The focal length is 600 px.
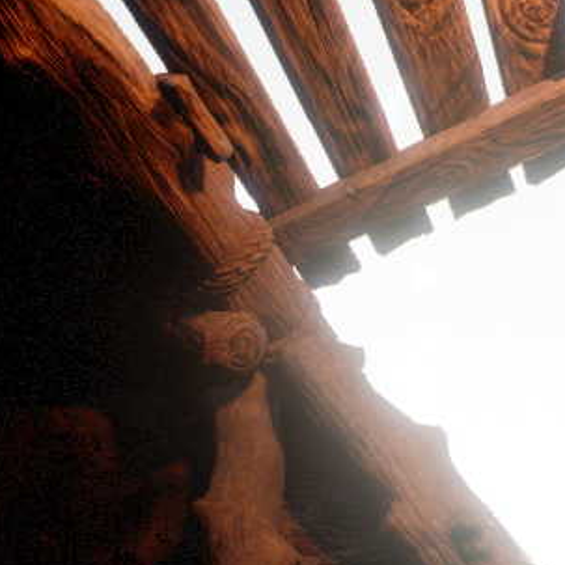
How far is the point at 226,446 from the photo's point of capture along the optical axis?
287cm

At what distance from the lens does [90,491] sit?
329cm

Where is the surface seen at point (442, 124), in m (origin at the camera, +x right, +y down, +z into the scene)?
(0.78, -0.74, 3.05)

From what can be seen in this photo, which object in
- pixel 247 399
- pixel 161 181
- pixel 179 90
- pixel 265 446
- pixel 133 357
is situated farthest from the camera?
pixel 133 357

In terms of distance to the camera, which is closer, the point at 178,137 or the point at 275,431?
the point at 178,137

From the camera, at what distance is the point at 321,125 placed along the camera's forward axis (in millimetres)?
3046

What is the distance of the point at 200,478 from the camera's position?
10.3 feet

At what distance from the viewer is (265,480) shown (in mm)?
2739

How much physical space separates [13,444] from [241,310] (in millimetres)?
1579

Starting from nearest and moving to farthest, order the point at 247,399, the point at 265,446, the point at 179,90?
the point at 179,90
the point at 265,446
the point at 247,399

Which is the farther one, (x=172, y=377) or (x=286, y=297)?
(x=172, y=377)

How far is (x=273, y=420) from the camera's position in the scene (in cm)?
310

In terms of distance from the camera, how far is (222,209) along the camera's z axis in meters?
2.82

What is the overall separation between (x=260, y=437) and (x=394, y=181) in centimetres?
144

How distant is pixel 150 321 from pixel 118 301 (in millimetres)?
194

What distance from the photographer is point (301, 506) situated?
9.24ft

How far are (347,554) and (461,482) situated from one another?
0.65 m

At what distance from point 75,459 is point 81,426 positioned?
0.20 meters

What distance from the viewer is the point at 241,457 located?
279 centimetres

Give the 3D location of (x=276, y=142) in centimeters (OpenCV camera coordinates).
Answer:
(-3, -65, 306)

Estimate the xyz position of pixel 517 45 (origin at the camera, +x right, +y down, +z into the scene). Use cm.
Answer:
(105, -103, 285)

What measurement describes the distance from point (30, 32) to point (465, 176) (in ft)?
6.48
